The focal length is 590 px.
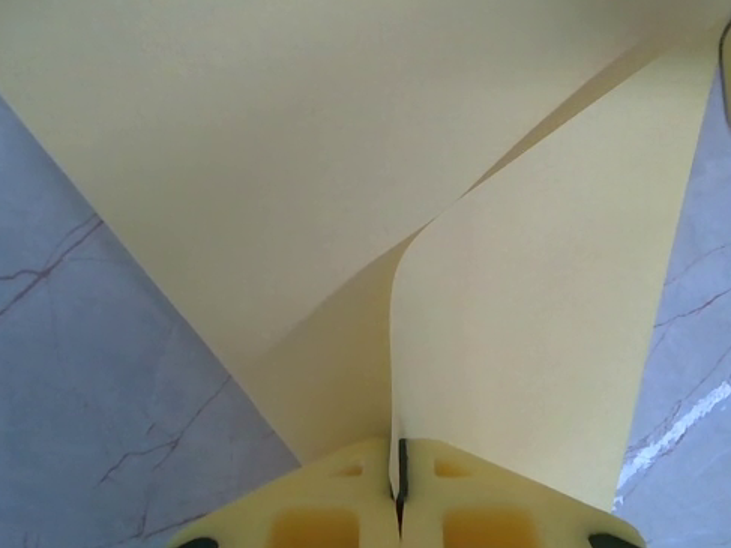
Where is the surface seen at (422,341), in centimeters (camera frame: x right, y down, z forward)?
(0.9, 1.1, 9.3)

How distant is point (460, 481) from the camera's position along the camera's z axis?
0.075 meters

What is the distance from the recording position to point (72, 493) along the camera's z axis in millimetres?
83

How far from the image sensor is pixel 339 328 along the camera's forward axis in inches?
3.50

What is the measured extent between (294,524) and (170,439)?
0.024 m

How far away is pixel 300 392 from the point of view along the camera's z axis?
8.9cm

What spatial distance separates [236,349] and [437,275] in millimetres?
32

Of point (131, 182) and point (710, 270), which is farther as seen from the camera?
point (710, 270)

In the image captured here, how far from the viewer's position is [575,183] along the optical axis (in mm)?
95

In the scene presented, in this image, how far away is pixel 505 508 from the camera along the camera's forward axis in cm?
7.0

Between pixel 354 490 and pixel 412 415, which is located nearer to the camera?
pixel 354 490

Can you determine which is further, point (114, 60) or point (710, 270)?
point (710, 270)

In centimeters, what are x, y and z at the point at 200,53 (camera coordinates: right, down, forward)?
(-2.2, -2.9, 7.7)

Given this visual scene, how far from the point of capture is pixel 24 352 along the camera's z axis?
0.078 metres

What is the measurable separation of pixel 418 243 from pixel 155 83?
4.3 cm

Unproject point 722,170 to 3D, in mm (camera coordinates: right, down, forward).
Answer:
(65, -19, 102)

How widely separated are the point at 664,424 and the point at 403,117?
7.6cm

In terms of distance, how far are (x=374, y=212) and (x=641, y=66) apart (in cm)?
5.2

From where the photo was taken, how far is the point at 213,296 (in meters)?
0.083

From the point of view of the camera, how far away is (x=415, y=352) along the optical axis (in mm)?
93

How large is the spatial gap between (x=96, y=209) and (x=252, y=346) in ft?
0.091
